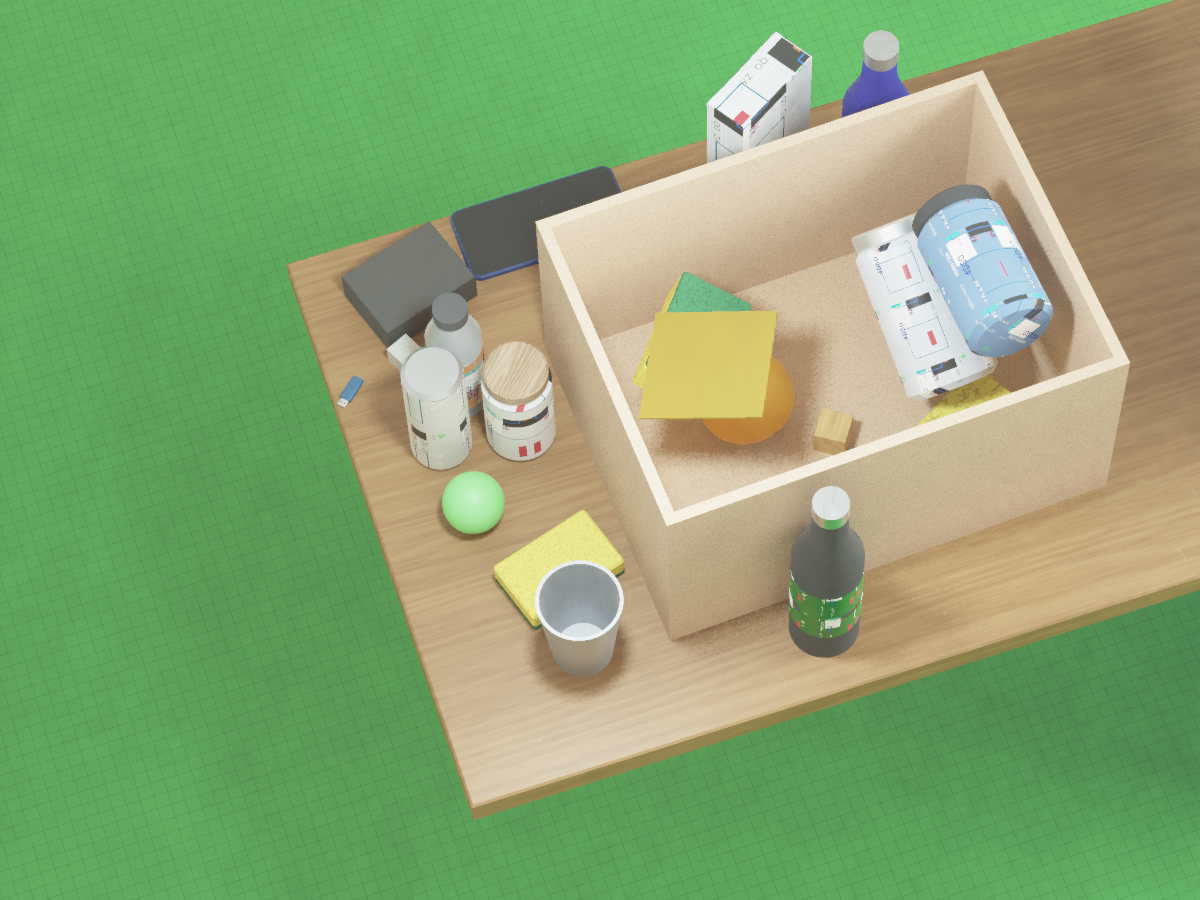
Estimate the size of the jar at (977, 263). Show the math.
True size: about 14.6 cm
Endpoints: (942, 192), (1021, 349)
Apparent size = sqrt((1021 - 942)^2 + (349 - 192)^2) = 176 px
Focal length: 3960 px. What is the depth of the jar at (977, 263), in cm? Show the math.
Depth = focal length * true size / apparent size = 3960 * 14.6 / 176 = 328.5 cm
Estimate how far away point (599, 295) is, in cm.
339.0
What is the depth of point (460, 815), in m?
4.187
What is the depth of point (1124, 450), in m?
3.399
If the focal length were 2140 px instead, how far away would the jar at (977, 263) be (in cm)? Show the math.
Depth = focal length * true size / apparent size = 2140 * 14.6 / 176 = 177.5 cm
